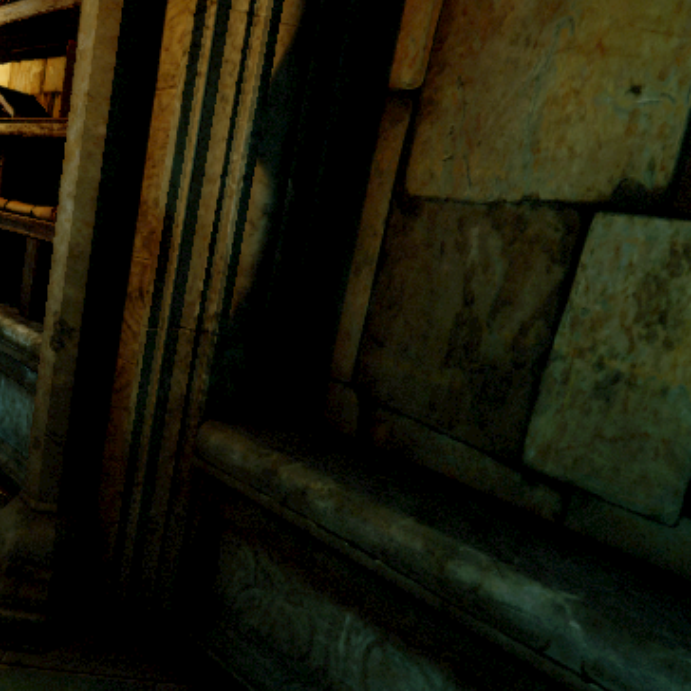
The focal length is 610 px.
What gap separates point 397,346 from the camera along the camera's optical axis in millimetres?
2126

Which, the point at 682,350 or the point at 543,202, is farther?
the point at 543,202

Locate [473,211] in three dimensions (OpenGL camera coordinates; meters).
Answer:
(0.39, 0.42, -1.97)

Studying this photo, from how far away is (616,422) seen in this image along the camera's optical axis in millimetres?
1723

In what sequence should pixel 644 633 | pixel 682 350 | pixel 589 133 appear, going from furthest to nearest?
1. pixel 589 133
2. pixel 682 350
3. pixel 644 633

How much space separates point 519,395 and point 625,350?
0.32 metres

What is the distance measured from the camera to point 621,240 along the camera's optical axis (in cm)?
172

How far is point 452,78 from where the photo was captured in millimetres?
2011

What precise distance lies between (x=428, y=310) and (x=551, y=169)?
0.56 meters

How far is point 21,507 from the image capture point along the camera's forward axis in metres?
2.07

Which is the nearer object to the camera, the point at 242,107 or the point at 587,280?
the point at 587,280

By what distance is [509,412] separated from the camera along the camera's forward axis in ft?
6.22

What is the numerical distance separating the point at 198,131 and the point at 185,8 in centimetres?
38

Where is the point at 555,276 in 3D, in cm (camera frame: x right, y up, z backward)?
(59, 20, -182)

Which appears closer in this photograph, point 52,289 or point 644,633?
point 644,633

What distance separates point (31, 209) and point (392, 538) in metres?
2.61

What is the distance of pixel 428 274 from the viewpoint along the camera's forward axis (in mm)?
2058

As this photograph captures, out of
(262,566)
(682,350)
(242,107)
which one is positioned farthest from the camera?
(262,566)

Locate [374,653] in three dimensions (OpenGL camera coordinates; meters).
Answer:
(0.08, -0.90, -1.78)

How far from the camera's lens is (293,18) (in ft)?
6.13

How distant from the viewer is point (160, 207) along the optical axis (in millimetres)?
1883

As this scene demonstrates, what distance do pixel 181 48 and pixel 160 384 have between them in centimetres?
107

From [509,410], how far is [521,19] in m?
1.17
